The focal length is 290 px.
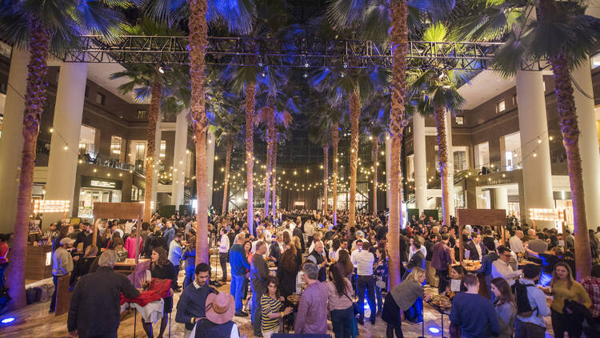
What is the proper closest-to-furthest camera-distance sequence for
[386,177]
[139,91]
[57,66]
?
[139,91] → [57,66] → [386,177]

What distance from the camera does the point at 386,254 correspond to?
763cm

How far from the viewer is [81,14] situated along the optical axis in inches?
324

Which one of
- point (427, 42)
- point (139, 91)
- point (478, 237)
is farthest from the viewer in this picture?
point (139, 91)

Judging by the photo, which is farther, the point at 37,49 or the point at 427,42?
the point at 427,42

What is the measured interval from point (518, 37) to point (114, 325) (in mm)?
11058

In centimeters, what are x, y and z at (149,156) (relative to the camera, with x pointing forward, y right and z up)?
(1239, -650, 53)

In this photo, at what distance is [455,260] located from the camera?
894 cm

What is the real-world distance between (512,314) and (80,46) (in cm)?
1383

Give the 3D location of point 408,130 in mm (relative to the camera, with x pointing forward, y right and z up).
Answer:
(31953, 12054, 4315)

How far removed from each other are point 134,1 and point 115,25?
1.11 m

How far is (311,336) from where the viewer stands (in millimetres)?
3162

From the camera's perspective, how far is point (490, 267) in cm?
645

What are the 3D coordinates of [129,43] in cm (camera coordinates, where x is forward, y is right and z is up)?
(1162, -691, 507)

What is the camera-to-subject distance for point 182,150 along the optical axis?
24.5 metres

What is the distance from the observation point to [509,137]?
2645cm

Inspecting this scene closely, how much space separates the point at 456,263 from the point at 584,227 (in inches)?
117

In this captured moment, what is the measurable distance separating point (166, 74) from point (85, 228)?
7424 millimetres

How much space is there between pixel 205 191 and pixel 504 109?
88.8 feet

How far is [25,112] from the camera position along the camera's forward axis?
7.04 metres

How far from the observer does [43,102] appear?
23.8 feet

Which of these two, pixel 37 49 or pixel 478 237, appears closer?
pixel 37 49

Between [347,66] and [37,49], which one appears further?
[347,66]
